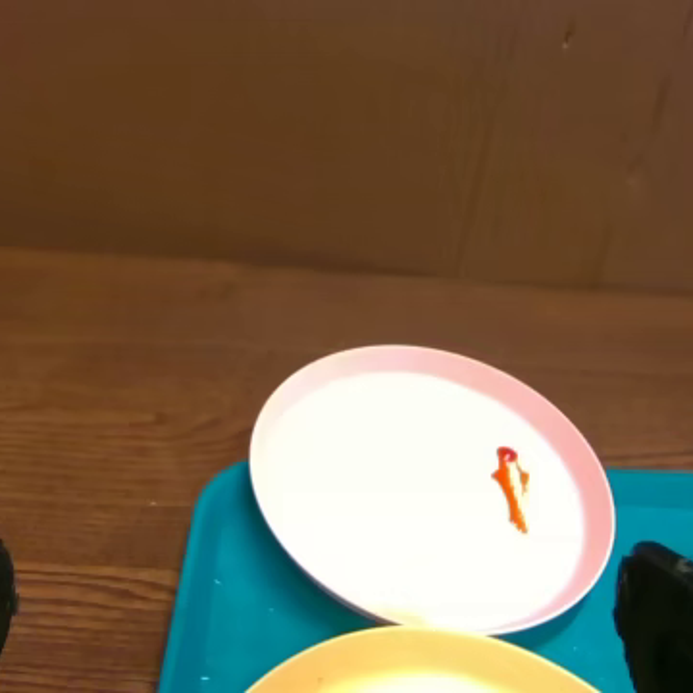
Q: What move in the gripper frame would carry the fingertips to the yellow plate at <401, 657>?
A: 3.4 cm right, 14.6 cm down, 9.6 cm forward
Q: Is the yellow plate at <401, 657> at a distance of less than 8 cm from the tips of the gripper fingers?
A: no
